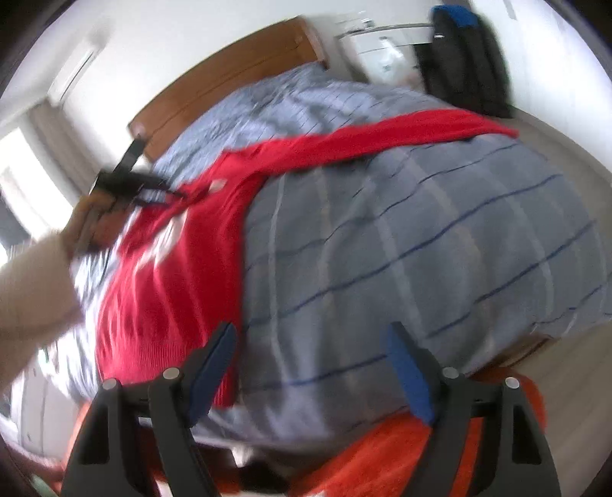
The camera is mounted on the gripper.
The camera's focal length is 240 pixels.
Q1. Does the spot at pixel column 467, row 137 lie farther from the camera than the spot at pixel column 434, row 217? Answer yes or no.
A1. Yes.

Q2. Can you measure the spot at pixel column 227, row 345 to the spot at pixel column 360, row 200? (in metres) Reply in plain English.
A2. Straight-line distance, the spot at pixel column 227, row 345 to the spot at pixel column 360, row 200: 0.152 metres.

Q3. Which is the far one, the spot at pixel column 227, row 345 or the spot at pixel column 241, row 226? Answer in a sentence.
A3. Of the two, the spot at pixel column 227, row 345 and the spot at pixel column 241, row 226, the farther is the spot at pixel column 241, row 226.

Q4. I'd like to know which is nearer the camera: the spot at pixel column 360, row 200 or the spot at pixel column 204, row 186. Answer in a sentence.
A4. Between the spot at pixel column 204, row 186 and the spot at pixel column 360, row 200, the nearer to the camera turns out to be the spot at pixel column 360, row 200.

Q5. what is distance of the spot at pixel column 211, row 114 to the camera
(in metres) Answer in a sentence.
A5. By my estimate, the spot at pixel column 211, row 114 is 1.253 metres from the camera.

